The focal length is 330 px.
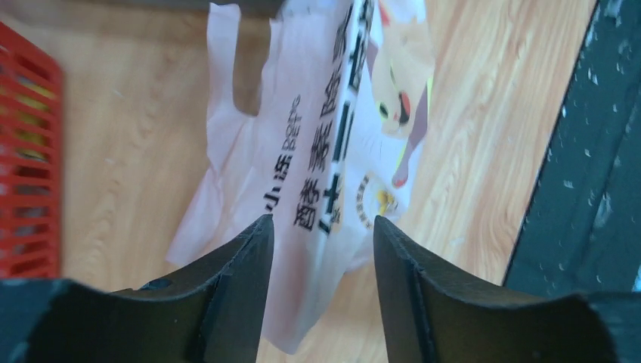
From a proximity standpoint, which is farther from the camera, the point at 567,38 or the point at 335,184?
the point at 567,38

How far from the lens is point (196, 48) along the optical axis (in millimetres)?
313

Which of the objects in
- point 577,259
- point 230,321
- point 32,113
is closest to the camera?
point 230,321

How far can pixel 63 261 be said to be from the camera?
30.7 cm

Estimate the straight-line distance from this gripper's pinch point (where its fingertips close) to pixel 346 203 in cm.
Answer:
2.1

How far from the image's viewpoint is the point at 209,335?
68mm

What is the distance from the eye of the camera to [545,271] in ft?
1.025

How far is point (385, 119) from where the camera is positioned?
0.196 metres

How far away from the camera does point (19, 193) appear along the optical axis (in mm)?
256

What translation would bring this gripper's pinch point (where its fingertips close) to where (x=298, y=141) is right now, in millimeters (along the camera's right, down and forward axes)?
(-13, -41, 25)

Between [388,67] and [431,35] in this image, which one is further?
[431,35]

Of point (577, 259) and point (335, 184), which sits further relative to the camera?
point (577, 259)

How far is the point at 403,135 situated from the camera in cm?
21.0

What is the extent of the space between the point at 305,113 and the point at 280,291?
0.092 metres

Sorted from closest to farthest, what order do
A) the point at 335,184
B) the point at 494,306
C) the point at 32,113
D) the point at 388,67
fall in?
the point at 494,306, the point at 335,184, the point at 388,67, the point at 32,113

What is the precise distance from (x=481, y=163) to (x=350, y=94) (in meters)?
0.227

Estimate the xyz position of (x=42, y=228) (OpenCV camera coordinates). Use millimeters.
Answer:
(-245, 37, 279)

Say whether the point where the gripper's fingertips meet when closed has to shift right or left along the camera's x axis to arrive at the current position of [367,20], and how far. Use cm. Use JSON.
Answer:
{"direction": "right", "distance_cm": 1.9}

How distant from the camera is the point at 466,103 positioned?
31.6cm

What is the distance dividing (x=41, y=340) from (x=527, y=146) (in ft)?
1.203

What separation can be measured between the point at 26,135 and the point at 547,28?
479 mm

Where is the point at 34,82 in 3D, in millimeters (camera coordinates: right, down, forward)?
(-241, -85, 267)

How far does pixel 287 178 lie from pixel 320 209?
43 mm

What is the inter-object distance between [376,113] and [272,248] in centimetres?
9.9

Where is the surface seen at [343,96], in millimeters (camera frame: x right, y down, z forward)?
(7, -37, 138)

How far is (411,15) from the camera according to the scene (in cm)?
20.7

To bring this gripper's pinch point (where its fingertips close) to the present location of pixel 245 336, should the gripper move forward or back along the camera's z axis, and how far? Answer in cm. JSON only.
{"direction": "back", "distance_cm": 5.0}
